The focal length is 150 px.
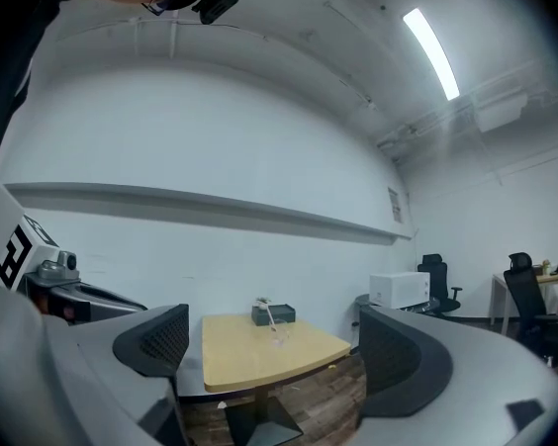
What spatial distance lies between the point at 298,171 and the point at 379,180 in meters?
1.502

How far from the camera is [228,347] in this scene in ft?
1.594

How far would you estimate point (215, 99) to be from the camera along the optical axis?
3.220 feet

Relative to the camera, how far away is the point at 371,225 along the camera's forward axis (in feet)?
4.992

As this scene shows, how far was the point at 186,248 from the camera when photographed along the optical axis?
83.2 cm

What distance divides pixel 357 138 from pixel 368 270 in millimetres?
1830

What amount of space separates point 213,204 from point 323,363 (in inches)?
41.48

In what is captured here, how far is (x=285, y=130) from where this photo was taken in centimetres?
123.6

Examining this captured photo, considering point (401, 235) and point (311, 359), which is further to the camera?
point (401, 235)

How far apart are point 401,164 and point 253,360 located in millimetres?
3745

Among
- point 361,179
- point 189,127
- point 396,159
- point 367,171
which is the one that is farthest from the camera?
point 396,159

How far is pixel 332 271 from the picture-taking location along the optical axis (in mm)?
1326

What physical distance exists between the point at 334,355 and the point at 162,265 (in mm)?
1019

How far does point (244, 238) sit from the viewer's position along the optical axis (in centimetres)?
102.2

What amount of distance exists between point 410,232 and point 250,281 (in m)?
2.786

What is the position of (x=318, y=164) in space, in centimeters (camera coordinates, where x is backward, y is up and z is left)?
(-131.7, 53.9, -35.9)

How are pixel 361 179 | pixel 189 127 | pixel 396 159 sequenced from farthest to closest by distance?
pixel 396 159 > pixel 361 179 > pixel 189 127

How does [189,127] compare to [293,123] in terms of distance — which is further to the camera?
[293,123]

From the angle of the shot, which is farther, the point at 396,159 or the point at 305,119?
the point at 396,159

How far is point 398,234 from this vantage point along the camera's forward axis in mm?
1908

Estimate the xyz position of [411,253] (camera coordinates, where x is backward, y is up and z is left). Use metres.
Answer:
(-2.167, -0.518, -2.388)

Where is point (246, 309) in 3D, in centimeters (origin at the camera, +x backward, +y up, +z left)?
(-91.6, -58.8, 21.9)

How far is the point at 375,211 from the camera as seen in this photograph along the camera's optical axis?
1.644m
